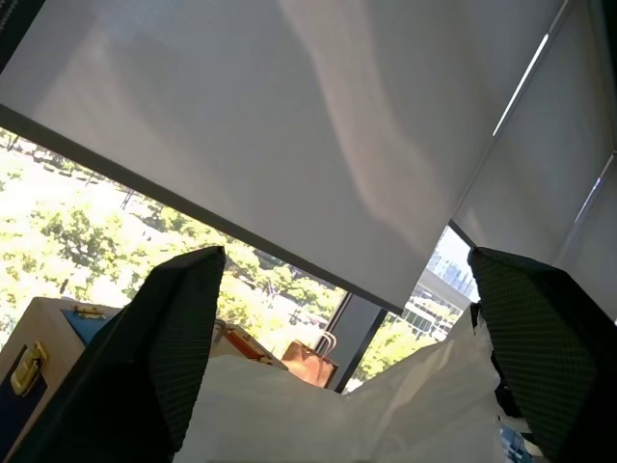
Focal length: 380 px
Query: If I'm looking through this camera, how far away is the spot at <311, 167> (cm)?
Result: 93.7 centimeters
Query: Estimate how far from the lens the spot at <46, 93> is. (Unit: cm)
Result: 59.8 centimeters
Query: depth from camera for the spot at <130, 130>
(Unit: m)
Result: 0.685 meters
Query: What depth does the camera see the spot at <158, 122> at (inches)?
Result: 27.8 inches
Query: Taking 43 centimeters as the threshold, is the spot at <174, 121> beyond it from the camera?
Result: yes
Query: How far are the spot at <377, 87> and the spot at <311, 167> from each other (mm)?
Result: 272 millimeters
